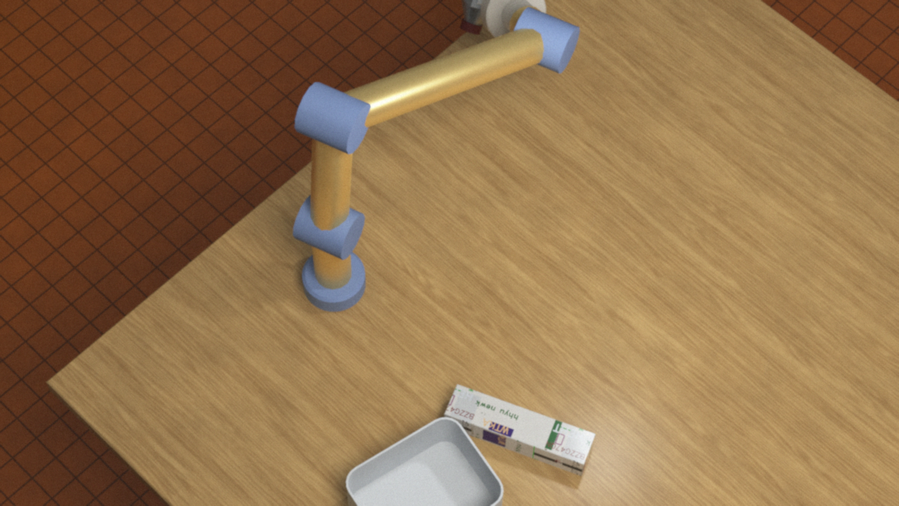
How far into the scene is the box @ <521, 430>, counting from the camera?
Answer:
Its depth is about 2.35 metres.
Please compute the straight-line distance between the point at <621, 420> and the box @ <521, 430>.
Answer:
About 0.14 metres, straight-line.
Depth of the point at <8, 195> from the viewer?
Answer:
Depth: 3.56 metres.
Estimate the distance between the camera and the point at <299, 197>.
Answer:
Roughly 2.56 metres from the viewpoint.
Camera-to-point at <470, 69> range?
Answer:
Approximately 2.26 metres.
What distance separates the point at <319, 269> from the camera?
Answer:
Around 2.41 metres.
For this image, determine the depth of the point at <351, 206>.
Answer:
2.55 metres or so.
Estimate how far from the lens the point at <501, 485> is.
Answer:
Looks like 2.27 metres.
